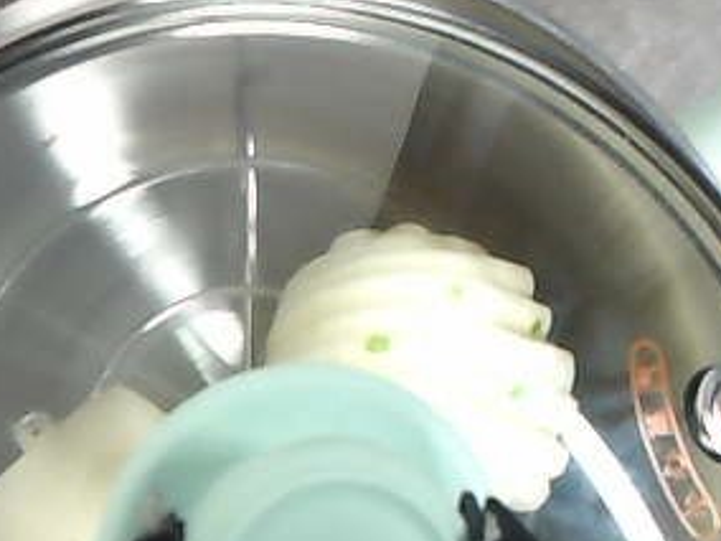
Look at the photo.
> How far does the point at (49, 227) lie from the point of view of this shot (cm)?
About 17.1 cm
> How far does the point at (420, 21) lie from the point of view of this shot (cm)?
About 15.8 cm
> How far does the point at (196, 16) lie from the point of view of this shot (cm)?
About 15.3 cm
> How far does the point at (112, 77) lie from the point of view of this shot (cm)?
About 15.6 cm
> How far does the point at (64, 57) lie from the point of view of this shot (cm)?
About 15.1 cm
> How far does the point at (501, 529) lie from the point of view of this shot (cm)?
About 11.3 cm
